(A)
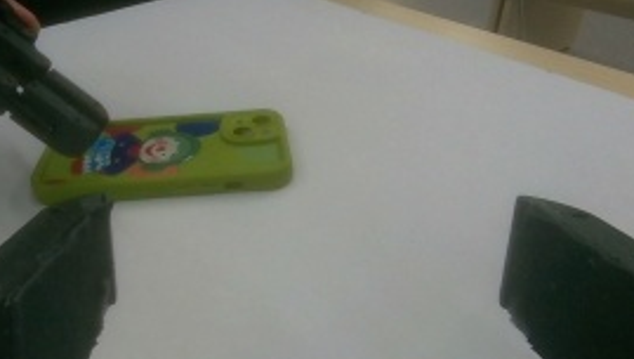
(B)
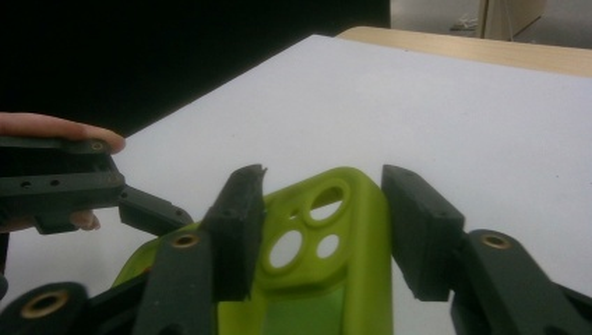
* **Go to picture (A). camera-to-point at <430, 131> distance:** 13.9 inches
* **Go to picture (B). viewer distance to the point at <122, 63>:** 29.4 inches
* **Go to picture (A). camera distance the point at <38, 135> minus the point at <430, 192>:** -1.7 inches
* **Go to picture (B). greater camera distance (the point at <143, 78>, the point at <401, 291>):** The point at <143, 78>
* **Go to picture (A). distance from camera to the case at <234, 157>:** 11.8 inches
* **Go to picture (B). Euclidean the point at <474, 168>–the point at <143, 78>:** 31.9 inches
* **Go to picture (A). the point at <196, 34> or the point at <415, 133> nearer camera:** The point at <415, 133>
